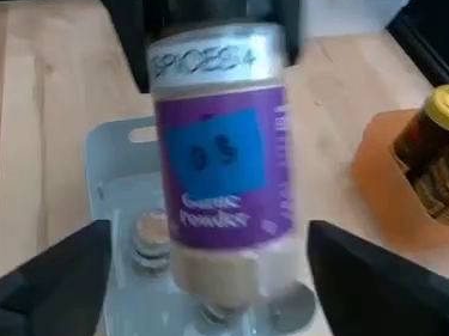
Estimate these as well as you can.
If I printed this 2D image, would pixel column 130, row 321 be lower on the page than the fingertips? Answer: Yes
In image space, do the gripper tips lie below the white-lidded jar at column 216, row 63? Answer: Yes
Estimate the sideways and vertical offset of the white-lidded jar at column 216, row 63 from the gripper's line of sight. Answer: Right: 0.002 m, then up: 0.044 m
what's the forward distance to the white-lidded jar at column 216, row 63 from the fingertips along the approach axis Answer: Around 0.023 m
